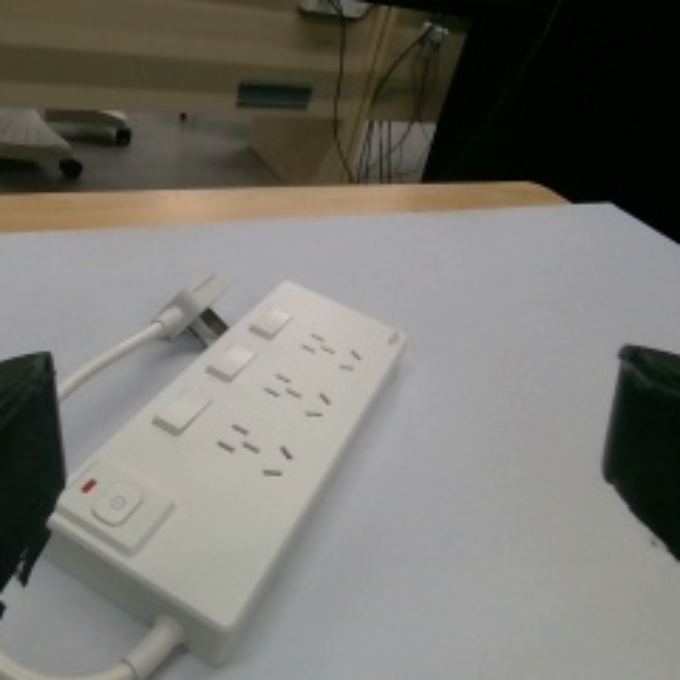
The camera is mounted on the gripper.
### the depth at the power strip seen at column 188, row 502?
24.1 centimeters

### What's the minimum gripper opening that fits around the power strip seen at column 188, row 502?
8.5 centimeters

